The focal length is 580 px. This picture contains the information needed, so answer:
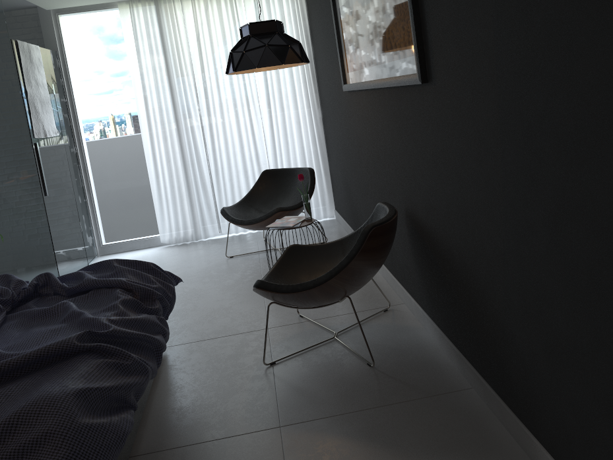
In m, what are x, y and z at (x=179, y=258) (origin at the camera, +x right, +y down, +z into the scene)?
(-1.19, 0.26, 5.55)

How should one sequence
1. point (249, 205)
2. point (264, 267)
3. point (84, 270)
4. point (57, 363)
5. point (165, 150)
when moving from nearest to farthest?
point (57, 363) < point (84, 270) < point (264, 267) < point (249, 205) < point (165, 150)

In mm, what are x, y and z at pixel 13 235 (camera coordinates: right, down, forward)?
(-2383, 38, 4800)

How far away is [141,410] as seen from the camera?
2.75 meters

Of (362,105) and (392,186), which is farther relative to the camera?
(362,105)

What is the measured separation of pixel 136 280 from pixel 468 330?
161cm

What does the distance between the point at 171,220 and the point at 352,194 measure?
210 centimetres

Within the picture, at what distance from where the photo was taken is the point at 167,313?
9.68ft

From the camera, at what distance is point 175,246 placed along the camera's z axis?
604 cm

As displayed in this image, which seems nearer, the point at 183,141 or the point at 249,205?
the point at 249,205

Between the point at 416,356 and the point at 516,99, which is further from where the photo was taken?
the point at 416,356

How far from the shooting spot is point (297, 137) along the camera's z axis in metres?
6.04

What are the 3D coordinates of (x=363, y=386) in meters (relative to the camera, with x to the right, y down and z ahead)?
(0.26, 0.72, 2.78)

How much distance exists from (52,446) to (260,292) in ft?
4.37

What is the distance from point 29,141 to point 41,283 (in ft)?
6.94

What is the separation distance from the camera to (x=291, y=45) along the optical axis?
3.86m

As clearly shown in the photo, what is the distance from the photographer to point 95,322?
242 cm

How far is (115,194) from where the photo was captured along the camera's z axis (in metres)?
6.05

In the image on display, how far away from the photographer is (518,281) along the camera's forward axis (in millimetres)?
1950

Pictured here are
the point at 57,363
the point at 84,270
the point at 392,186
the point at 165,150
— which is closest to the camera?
the point at 57,363

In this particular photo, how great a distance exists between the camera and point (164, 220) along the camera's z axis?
237 inches

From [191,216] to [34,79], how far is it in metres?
1.99

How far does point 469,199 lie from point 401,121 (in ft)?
2.92
